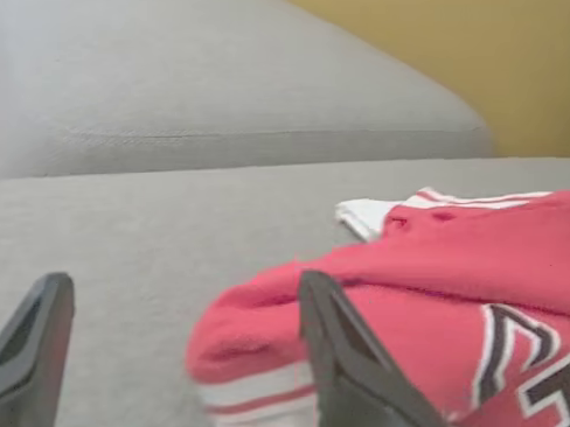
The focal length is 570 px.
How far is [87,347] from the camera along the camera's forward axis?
202mm

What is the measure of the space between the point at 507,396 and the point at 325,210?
17.4 cm

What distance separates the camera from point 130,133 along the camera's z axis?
51.0 cm

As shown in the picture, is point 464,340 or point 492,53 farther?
point 492,53

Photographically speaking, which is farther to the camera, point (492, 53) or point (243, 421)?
point (492, 53)

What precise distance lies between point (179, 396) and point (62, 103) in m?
0.408

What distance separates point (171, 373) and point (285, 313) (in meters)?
0.055

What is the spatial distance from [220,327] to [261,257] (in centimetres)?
10.7

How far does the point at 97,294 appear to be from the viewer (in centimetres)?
22.9

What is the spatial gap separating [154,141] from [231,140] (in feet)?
0.249

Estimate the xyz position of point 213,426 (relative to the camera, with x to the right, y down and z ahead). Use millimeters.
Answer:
(-23, 71, 185)

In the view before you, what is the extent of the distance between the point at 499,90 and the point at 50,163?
558mm

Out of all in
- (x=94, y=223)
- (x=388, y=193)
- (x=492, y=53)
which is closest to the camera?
(x=94, y=223)

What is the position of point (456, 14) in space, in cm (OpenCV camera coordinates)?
(22.5, -26.7, 83.2)

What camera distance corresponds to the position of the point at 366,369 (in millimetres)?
86

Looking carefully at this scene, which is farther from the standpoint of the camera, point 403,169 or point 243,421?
point 403,169

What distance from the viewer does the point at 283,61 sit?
0.679m

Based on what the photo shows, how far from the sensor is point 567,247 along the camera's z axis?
0.229 metres

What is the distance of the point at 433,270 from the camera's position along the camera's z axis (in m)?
0.193

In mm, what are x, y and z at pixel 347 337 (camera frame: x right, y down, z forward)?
(10, 20, 92)

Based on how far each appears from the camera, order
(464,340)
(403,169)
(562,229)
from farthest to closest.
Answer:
(403,169) > (562,229) > (464,340)

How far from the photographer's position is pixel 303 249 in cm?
29.4

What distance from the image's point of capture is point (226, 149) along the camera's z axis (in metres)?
0.547
